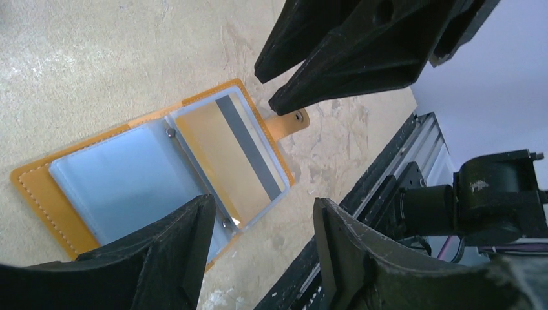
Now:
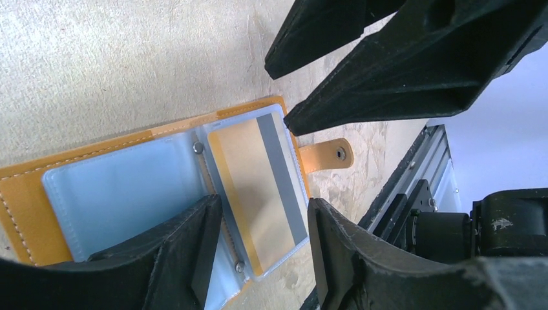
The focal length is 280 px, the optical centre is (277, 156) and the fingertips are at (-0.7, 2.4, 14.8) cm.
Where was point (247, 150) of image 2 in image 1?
[213, 129]
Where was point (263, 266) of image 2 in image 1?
[244, 219]
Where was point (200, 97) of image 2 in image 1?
[184, 90]
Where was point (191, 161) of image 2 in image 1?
[168, 144]
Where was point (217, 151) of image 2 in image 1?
[186, 133]
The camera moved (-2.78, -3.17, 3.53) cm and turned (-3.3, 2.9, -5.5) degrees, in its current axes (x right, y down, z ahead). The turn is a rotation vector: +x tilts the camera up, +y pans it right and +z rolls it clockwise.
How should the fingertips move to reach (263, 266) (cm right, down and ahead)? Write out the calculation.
Match in image 1: (244, 219)
Lens distortion: small
Corrected for the turn = (244, 219) rotated by (3.3, -2.9, 5.5) degrees = (225, 199)
Parallax in y = 199 - 266 = -67 px
Pixels from centre = 199 - 156 = 43 px
Depth = (focal length · move down - pixels from centre · move ahead) / parallax = (280 · (-3.17) - 43 · 3.53) / (-67) = (-887.6 - 151.79) / (-67) = -1039.39 / (-67) = 15.5 cm
Right of the camera = (x - centre x) · depth / focal length = (263 - 277) · 15.5 / 280 = -0.8 cm
Down from the camera = (y - centre y) · depth / focal length = (266 - 156) · 15.5 / 280 = 6.1 cm
Offset = (right, down, depth) - fingertips = (-0.8, 6.1, 15.5) - (-0.7, 2.4, 14.8) = (-0.1, 3.7, 0.7) cm
Would closing now pinch that exact spot? no
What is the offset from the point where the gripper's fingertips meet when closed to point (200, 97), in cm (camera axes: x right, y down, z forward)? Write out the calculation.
Match in image 1: (184, 90)
Lens distortion: small
Corrected for the turn = (184, 90) rotated by (3.3, -2.9, 5.5) degrees = (174, 62)
Parallax in y = 62 - 97 = -35 px
Pixels from centre = 62 - 156 = -94 px
Depth = (focal length · move down - pixels from centre · move ahead) / parallax = (280 · (-3.17) - (-94) · 3.53) / (-35) = (-887.6 - (-331.82)) / (-35) = -555.78 / (-35) = 15.9 cm
Right of the camera = (x - centre x) · depth / focal length = (200 - 277) · 15.9 / 280 = -4.4 cm
Down from the camera = (y - centre y) · depth / focal length = (97 - 156) · 15.9 / 280 = -3.4 cm
Offset = (right, down, depth) - fingertips = (-4.4, -3.4, 15.9) - (-0.7, 2.4, 14.8) = (-3.7, -5.8, 1.1) cm
Would closing now pinch that exact spot? no
